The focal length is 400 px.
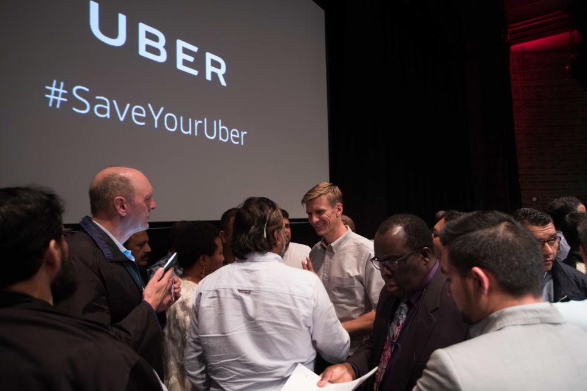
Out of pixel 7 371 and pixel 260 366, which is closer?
pixel 7 371

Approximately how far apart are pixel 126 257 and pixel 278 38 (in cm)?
352

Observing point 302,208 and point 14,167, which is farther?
point 302,208

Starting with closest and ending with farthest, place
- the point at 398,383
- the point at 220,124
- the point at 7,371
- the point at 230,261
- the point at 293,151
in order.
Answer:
the point at 7,371, the point at 398,383, the point at 230,261, the point at 220,124, the point at 293,151

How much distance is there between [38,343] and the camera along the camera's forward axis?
2.75 ft

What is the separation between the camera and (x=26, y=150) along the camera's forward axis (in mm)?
2385

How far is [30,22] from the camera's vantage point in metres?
2.40

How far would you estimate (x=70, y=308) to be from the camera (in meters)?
1.40

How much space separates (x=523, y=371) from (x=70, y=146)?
273 centimetres

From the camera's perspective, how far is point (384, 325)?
1679 millimetres

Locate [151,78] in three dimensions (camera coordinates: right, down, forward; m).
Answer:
(-1.13, -0.94, 3.17)

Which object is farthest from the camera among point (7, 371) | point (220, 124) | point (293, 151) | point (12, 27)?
point (293, 151)

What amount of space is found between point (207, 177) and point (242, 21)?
66.8 inches

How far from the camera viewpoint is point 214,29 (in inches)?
147

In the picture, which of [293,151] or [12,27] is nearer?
[12,27]

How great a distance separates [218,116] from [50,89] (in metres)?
1.49

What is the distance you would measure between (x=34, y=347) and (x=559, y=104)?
923 centimetres

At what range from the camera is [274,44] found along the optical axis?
4480 mm

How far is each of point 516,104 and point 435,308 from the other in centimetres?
798

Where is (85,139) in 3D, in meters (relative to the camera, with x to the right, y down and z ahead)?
(-1.42, -0.38, 2.71)

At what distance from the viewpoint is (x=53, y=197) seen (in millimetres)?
1046

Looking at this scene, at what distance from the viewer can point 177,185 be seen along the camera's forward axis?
335cm

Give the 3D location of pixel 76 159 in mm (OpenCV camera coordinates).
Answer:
(-1449, -243, 2641)
